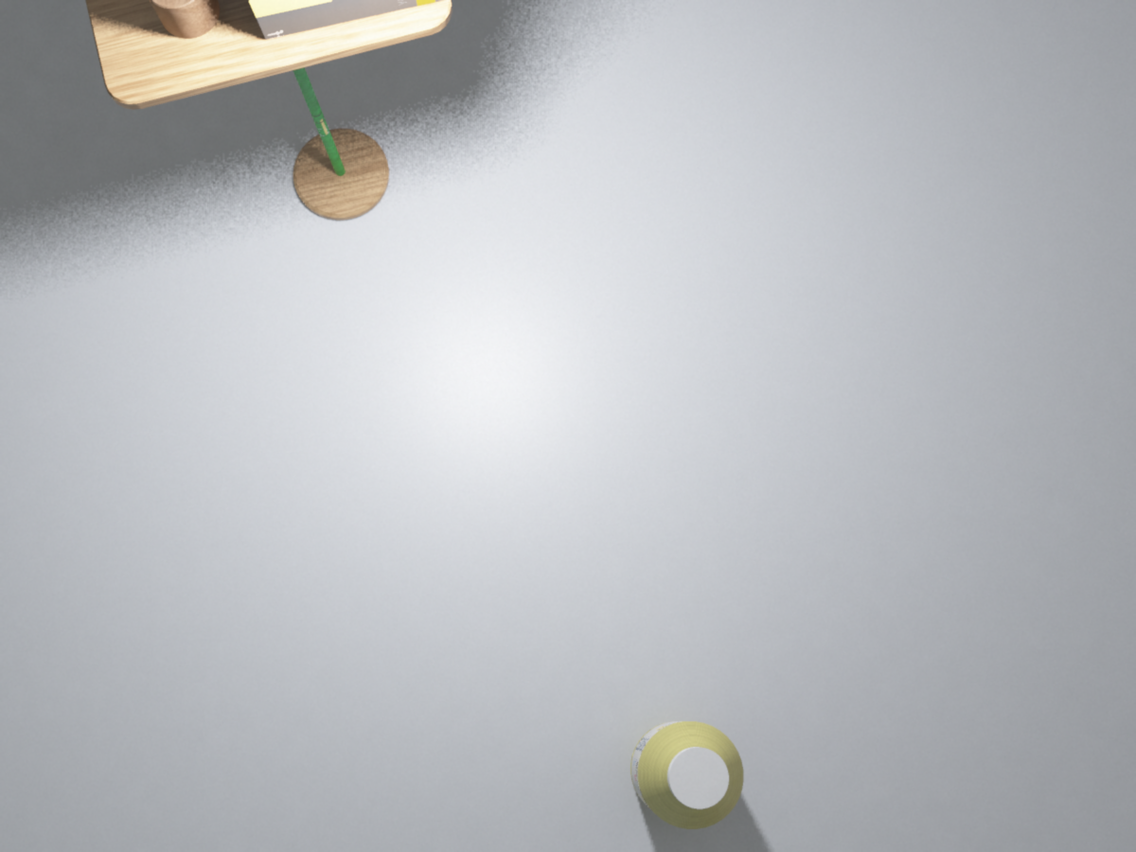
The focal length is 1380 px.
how far apart the spot at pixel (683, 839) and the bottle located at (687, 773)
[millimetres] Answer in JSON.
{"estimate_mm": 149}
How far is the spot at pixel (364, 171) to the spot at pixel (705, 735), in millimetres? Answer in JSON.
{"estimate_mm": 427}
Let me check the distance from the spot at pixel (665, 771) to the spot at pixel (385, 49). [millimetres] Answer in JSON.
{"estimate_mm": 515}
What's the camera depth reading for the bottle located at (687, 773), in millimetres? Answer in JSON.
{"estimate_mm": 692}
What's the distance to the spot at pixel (825, 116) from the camera position, in millimetres? Answer in JSON.
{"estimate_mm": 921}
For this image, is the camera closer to the spot at pixel (786, 202) or not, when compared with the spot at pixel (665, 771)? Answer in JSON.
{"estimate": false}
The spot at pixel (385, 49) — depth, in millimetres? Answer in JSON.
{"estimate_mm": 931}
